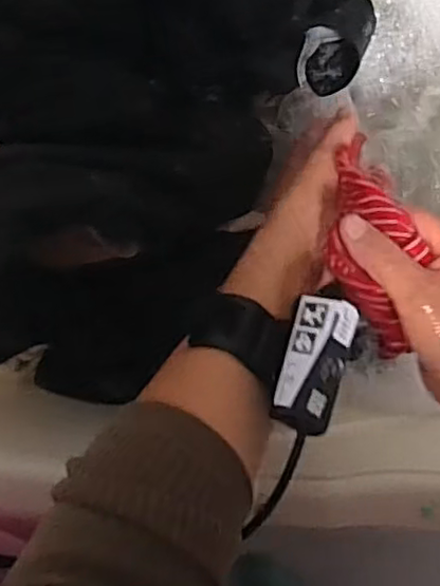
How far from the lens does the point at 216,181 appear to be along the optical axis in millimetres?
497

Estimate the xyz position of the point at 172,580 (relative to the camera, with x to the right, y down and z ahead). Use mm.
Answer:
(-18, 116, 310)

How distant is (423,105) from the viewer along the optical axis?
568mm

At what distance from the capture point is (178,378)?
376 millimetres

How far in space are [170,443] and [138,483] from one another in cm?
2.2

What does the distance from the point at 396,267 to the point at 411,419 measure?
0.25 m

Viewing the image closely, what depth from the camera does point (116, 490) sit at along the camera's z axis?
1.050 ft

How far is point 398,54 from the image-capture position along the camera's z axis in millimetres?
546

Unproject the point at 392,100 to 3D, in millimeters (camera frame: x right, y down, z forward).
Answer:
(156, -173, 569)

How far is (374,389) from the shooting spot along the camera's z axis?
1.923ft

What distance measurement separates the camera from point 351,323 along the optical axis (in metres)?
0.37

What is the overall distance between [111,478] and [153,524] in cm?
2.8

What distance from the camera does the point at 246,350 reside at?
37.9 centimetres

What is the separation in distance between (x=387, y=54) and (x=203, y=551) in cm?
41.7

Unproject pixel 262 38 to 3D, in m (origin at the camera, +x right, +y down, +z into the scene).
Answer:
(0.031, -0.185, 0.457)

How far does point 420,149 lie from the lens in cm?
57.1
